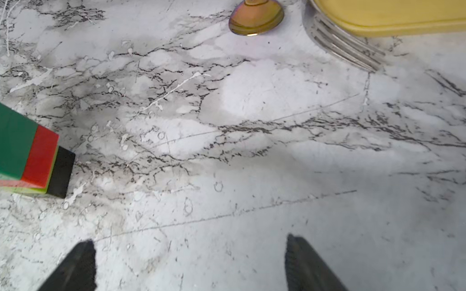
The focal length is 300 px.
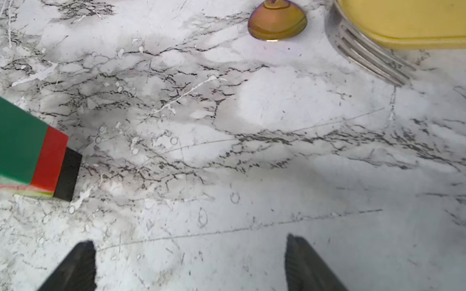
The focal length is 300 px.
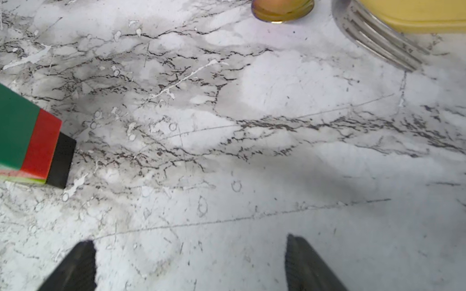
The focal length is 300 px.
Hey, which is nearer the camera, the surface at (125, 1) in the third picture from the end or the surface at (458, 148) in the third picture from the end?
surface at (458, 148) in the third picture from the end

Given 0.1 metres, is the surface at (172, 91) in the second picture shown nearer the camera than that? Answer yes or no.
no

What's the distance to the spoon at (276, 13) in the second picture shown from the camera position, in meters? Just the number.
0.207

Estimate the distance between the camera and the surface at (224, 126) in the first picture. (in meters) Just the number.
0.209

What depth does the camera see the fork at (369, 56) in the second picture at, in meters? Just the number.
0.195

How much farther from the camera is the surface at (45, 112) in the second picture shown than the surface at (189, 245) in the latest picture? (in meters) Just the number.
0.058

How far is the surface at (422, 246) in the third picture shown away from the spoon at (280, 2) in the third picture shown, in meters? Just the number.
0.142

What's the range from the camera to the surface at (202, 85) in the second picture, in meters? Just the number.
0.219

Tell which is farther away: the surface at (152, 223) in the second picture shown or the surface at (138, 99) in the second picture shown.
surface at (138, 99) in the second picture shown

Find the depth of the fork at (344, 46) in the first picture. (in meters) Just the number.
0.197

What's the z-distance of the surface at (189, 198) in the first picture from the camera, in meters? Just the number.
0.199

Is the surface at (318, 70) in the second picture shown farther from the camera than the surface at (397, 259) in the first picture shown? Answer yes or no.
yes

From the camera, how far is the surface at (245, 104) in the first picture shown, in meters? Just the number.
0.211

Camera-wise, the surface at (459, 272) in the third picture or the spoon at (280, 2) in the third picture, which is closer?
surface at (459, 272) in the third picture

